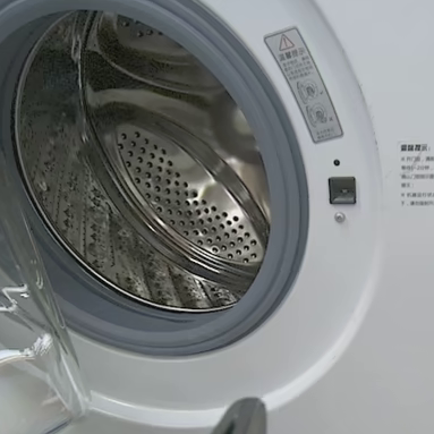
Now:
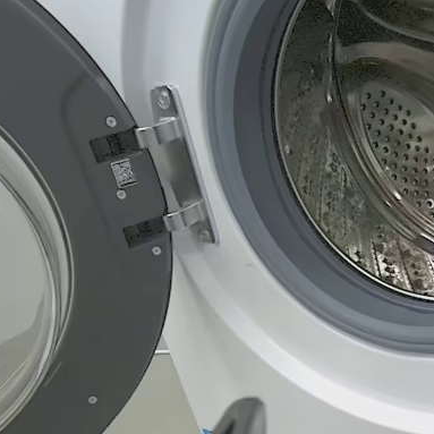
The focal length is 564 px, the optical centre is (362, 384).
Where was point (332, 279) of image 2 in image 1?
[99, 303]
